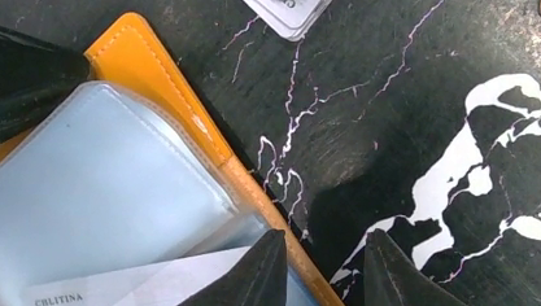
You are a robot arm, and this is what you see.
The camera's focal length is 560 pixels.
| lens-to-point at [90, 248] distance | 18.2 centimetres |
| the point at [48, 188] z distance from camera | 18.1 centimetres |
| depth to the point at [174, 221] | 17.2 centimetres |
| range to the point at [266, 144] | 17.4 centimetres |
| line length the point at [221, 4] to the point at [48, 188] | 7.8 centimetres |
